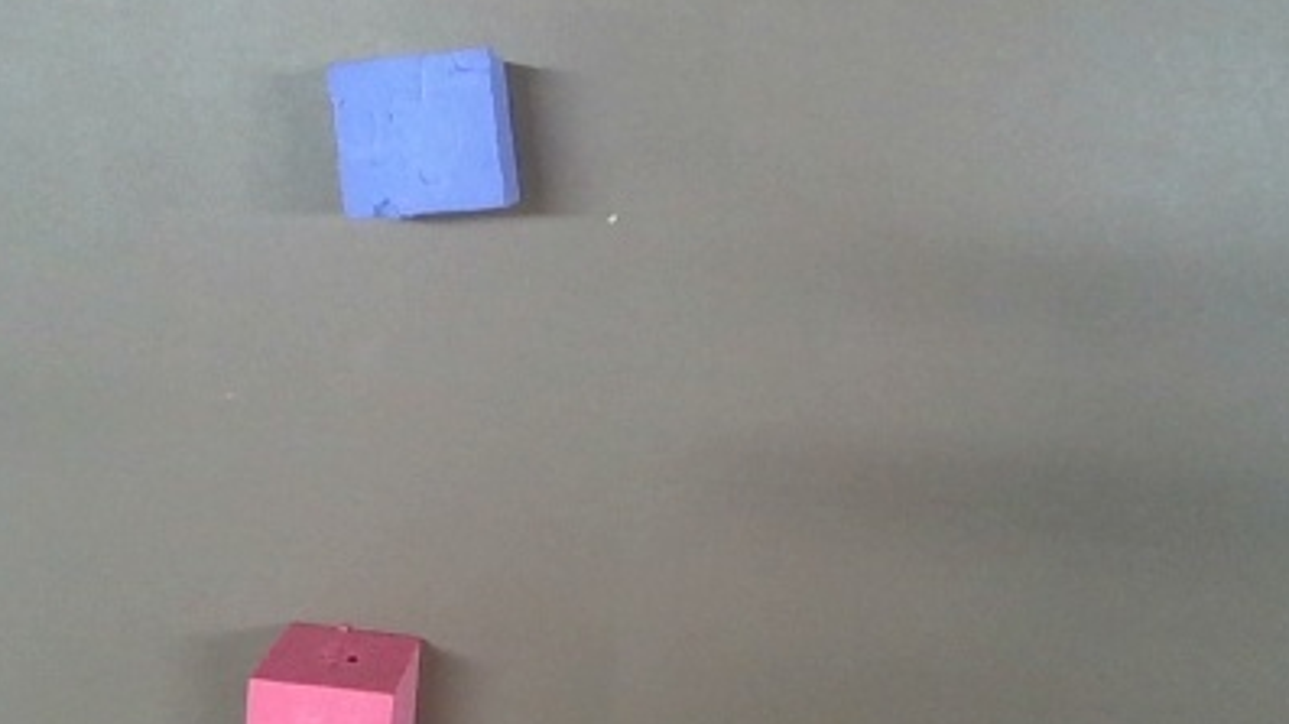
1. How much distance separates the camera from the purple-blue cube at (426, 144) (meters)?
0.473m
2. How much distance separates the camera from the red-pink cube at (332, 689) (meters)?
0.511m
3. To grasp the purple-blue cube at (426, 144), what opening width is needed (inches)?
2.6in
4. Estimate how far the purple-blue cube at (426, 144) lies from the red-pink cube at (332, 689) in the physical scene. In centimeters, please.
22.3cm
